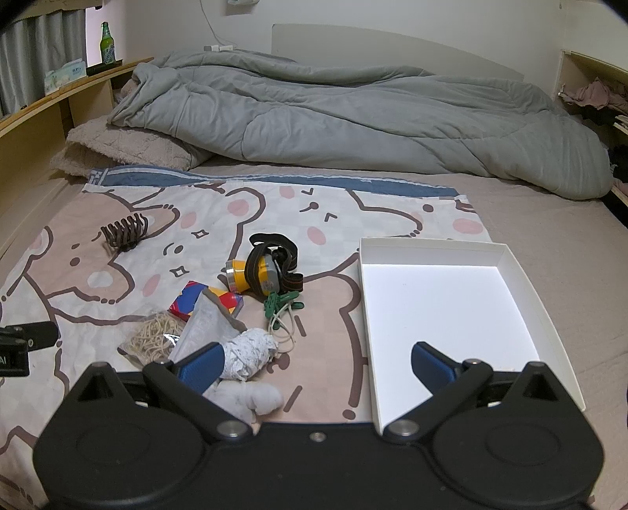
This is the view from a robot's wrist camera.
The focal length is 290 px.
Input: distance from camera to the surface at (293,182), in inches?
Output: 24.7 in
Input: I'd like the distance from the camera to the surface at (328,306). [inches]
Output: 16.2 in
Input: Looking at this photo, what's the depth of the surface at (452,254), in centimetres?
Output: 46.4 cm
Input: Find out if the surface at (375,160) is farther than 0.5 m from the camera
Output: yep
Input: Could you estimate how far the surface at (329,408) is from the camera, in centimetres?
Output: 30.6 cm
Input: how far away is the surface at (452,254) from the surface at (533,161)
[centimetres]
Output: 62.7 cm
